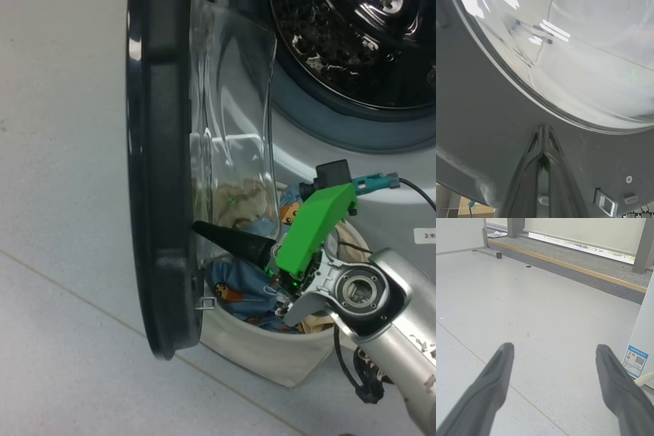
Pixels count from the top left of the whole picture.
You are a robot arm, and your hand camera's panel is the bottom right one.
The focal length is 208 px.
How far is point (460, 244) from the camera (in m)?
1.74
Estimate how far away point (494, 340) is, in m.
0.93
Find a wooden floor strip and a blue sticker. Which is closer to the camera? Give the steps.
Wooden floor strip: at (578, 266), depth ≈ 156.4 cm
Blue sticker: at (637, 361), depth ≈ 70.6 cm
Depths: 70.6 < 156.4
Answer: blue sticker
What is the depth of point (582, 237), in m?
1.77
